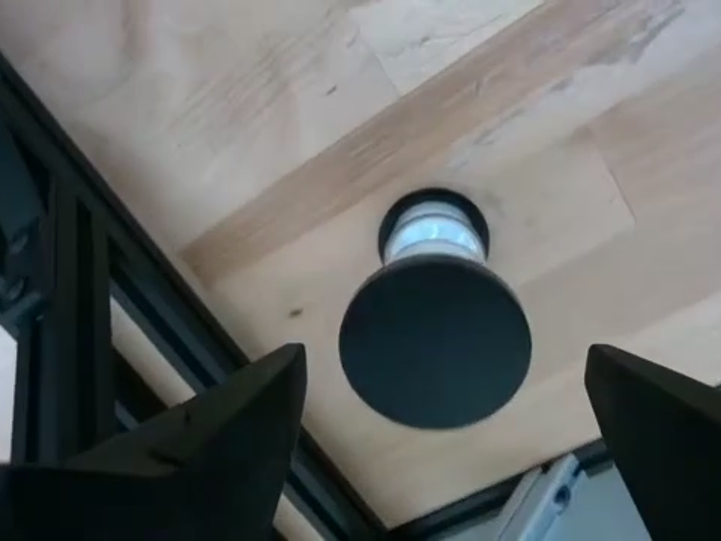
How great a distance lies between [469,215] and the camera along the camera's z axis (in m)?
0.20

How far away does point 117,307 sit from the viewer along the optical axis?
24.1cm

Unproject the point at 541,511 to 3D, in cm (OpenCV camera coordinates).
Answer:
(8.7, 11.6, 22.5)

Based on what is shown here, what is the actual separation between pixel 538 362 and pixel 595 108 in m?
0.11

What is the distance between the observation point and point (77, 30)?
205 mm

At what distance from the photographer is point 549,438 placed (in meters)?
0.23

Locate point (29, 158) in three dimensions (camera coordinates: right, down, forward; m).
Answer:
(-0.127, -0.043, 0.197)

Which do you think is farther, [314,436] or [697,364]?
[314,436]

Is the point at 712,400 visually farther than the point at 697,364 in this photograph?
No

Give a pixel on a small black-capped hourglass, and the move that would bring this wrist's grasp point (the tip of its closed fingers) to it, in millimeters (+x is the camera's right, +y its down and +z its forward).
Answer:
[434, 325], offset (-1, -7, 7)

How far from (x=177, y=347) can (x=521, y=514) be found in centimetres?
18.0

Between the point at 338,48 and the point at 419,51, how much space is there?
3.2cm

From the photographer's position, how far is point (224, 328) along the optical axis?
9.45 inches

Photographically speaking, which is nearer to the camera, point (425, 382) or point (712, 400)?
point (712, 400)

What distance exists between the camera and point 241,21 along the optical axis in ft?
0.64

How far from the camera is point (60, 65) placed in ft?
0.69

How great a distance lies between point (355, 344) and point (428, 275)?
2.5cm

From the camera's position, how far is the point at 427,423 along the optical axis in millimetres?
122
